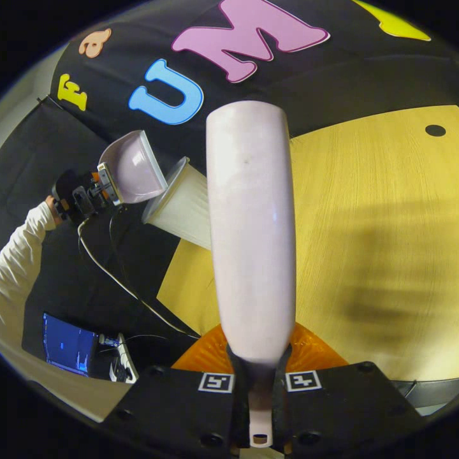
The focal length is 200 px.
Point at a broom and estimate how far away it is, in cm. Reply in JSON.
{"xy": [252, 229], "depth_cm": 8.4}
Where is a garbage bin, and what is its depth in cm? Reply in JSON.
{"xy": [182, 207], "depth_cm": 44.9}
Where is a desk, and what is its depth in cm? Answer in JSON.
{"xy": [405, 255], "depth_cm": 25.9}
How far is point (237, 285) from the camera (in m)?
0.088
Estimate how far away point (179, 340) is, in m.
1.332
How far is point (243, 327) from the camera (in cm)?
8.9
